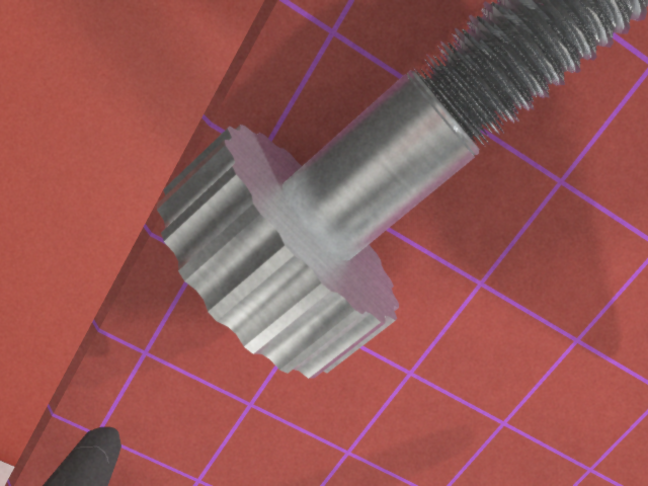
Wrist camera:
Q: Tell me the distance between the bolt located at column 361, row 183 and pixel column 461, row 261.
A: 4.1 centimetres
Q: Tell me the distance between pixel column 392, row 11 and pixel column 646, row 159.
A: 5.3 centimetres
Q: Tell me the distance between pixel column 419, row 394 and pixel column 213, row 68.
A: 79.1 centimetres
